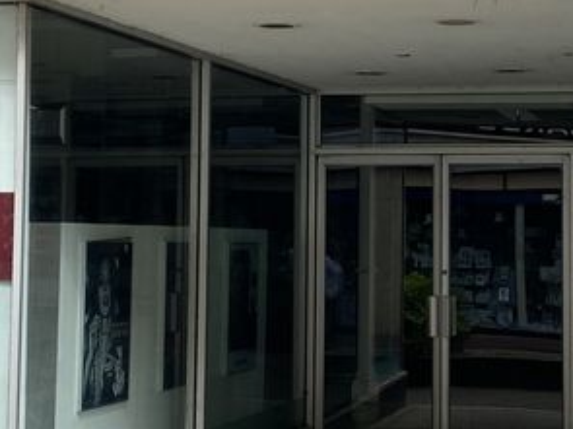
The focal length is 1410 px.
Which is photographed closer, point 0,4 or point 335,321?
point 0,4

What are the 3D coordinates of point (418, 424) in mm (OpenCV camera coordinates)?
(872, 1381, 9399)

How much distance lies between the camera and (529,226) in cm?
912

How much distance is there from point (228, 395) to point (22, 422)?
2343mm

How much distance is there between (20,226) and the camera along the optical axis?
5717 millimetres

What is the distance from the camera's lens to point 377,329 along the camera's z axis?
9376mm

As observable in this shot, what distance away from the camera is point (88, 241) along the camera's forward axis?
638 cm

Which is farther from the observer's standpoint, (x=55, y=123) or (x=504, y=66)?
(x=504, y=66)

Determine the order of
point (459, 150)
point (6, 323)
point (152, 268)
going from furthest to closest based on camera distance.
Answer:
1. point (459, 150)
2. point (152, 268)
3. point (6, 323)

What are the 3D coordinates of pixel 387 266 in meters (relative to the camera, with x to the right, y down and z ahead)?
(0.67, 0.35, 9.39)

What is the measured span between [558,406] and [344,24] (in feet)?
12.3

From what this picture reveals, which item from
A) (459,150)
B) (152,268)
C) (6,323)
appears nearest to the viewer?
(6,323)

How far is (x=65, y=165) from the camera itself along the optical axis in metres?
6.12

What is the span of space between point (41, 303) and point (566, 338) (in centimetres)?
420

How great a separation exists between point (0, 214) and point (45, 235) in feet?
1.06

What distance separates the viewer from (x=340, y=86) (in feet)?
29.7

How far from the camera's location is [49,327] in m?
6.06

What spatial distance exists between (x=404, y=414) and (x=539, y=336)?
3.44ft

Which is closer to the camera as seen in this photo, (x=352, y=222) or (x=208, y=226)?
(x=208, y=226)

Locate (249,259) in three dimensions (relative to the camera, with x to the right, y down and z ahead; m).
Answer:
(-0.22, 0.26, 8.31)

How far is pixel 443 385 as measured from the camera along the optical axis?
9296 mm

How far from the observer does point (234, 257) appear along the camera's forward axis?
26.6 ft

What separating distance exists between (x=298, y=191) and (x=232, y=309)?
137 centimetres
